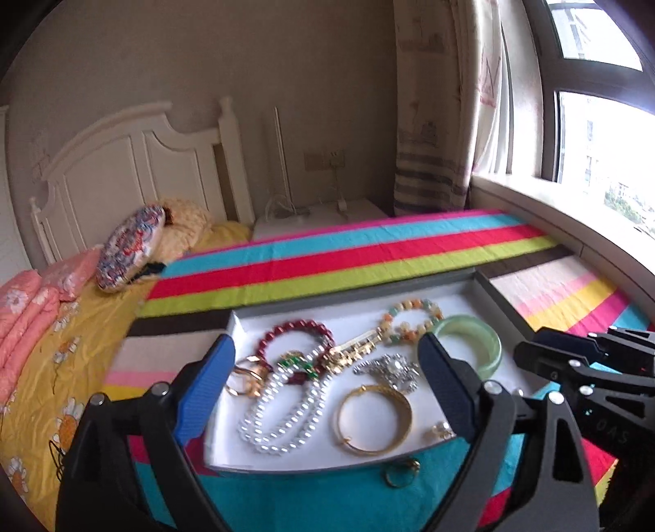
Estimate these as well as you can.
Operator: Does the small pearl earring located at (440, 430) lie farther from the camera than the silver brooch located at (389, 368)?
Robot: No.
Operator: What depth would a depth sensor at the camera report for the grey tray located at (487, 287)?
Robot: 10.0 inches.
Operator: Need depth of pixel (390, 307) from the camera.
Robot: 10.9 inches.
